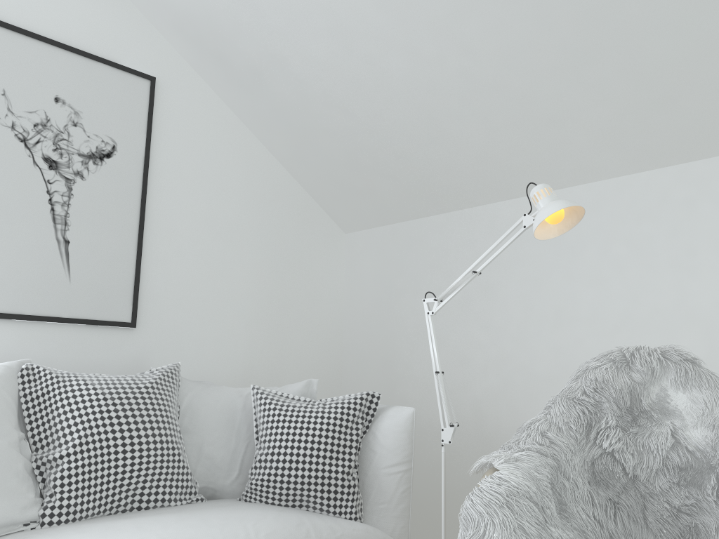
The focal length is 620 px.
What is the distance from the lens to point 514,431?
8.23 feet

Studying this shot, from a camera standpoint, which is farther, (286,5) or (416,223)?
(416,223)

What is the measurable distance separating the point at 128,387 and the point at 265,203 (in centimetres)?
130

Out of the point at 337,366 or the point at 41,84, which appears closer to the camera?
the point at 41,84

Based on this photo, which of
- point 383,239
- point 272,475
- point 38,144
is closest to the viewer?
point 272,475

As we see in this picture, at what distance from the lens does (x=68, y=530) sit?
1.60 m

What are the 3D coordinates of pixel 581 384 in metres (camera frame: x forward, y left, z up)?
(1.69, -0.60, -0.31)

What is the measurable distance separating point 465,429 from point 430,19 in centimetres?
165

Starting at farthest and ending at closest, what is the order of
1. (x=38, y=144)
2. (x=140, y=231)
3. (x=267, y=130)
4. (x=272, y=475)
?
(x=267, y=130) → (x=140, y=231) → (x=38, y=144) → (x=272, y=475)

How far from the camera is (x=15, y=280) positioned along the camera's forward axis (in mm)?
2203

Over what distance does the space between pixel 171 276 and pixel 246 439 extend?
840 mm

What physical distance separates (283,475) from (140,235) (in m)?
1.17

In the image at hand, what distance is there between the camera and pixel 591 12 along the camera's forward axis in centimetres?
189

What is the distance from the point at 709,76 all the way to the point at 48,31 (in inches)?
91.7

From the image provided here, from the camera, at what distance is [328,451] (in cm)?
199

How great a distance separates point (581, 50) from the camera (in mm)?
1998

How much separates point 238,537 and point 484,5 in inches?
69.2

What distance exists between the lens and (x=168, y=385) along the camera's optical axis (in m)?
2.09

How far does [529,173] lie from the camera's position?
2507 mm

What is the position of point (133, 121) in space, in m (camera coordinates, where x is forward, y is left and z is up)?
(2.58, 0.94, 0.61)

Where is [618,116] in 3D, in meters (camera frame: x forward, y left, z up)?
(2.13, -0.89, 0.52)

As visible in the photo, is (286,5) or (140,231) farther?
(140,231)

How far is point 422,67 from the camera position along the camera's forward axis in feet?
7.56
